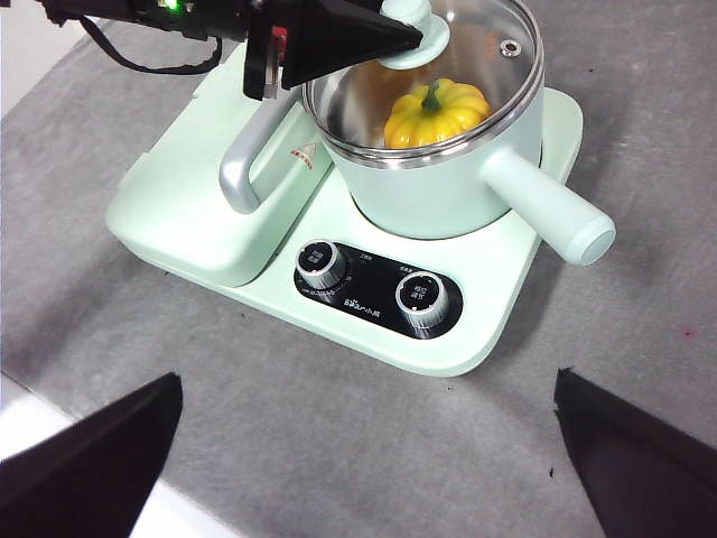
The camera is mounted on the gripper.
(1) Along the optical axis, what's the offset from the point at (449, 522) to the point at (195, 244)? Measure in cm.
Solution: The range offset of the point at (195, 244) beyond the point at (449, 522) is 6.8 centimetres.
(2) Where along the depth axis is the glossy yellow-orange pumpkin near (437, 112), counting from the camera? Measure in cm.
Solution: Along the camera's viewing axis, the glossy yellow-orange pumpkin near (437, 112) is 36.0 centimetres out.
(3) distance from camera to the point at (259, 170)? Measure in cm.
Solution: From the lens, the point at (259, 170) is about 38.5 centimetres away.
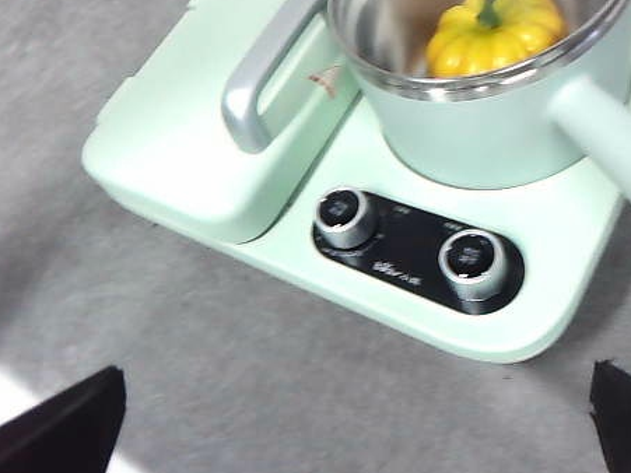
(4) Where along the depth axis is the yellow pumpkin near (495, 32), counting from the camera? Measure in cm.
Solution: Along the camera's viewing axis, the yellow pumpkin near (495, 32) is 34.7 centimetres out.
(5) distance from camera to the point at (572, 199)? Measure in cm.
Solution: From the lens, the point at (572, 199) is about 33.6 centimetres away.
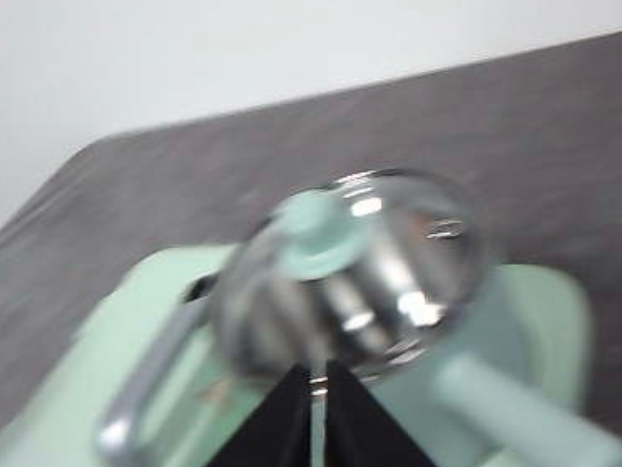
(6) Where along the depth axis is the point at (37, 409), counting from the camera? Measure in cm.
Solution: Along the camera's viewing axis, the point at (37, 409) is 51.1 centimetres out.
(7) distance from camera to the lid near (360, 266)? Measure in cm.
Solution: From the lens, the lid near (360, 266) is about 37.7 centimetres away.
